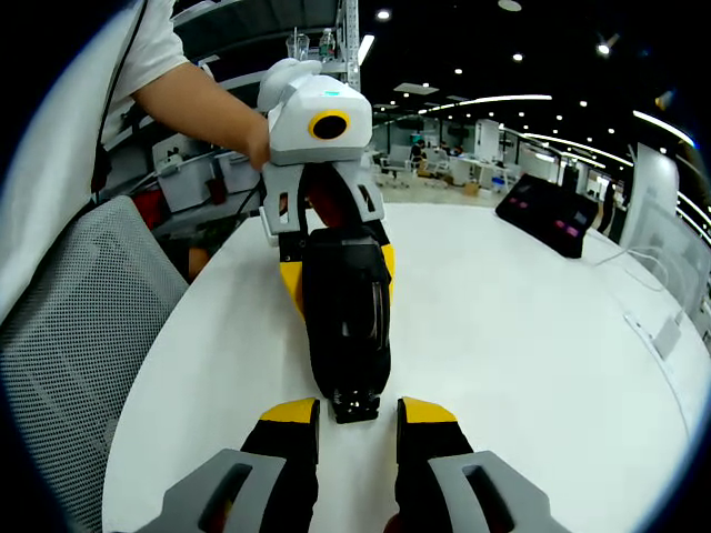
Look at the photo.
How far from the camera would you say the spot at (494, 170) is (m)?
~3.63 metres
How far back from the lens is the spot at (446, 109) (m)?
~4.30 metres
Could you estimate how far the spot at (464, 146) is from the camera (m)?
~4.62 metres
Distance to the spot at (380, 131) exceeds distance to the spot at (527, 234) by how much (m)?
~4.38 metres
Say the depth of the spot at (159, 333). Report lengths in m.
~0.18 metres
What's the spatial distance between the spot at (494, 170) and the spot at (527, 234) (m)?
~4.48 metres
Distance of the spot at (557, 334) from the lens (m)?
~0.17 metres
